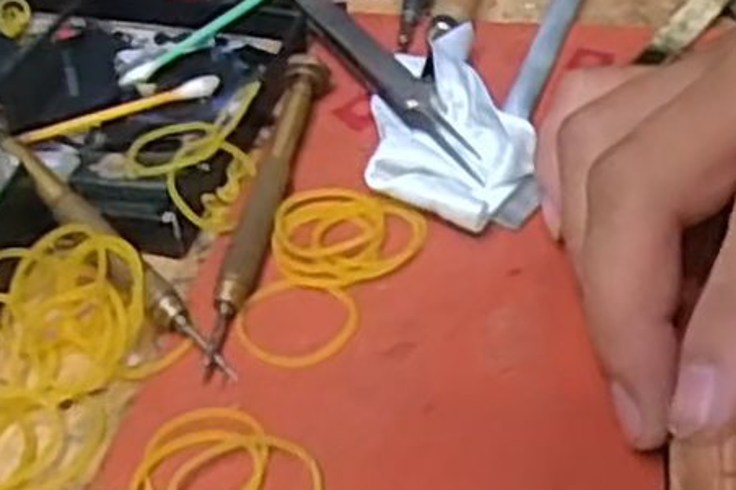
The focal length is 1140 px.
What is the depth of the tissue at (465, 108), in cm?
31.0
